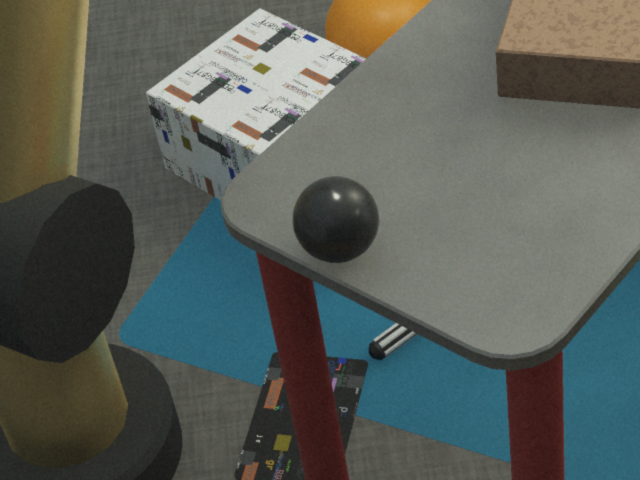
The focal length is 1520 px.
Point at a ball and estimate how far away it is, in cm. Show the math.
Pixel: (335, 219)
Endpoints: (292, 219), (378, 219)
Span in pixels = 378 - 292 = 86 px
Physical span: about 3.0 cm
Depth = focal length * physical span / span in pixels = 1520 * 3.0 / 86 = 53.0 cm
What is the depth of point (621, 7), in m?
0.59
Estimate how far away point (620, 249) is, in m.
0.53
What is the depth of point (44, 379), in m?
0.71
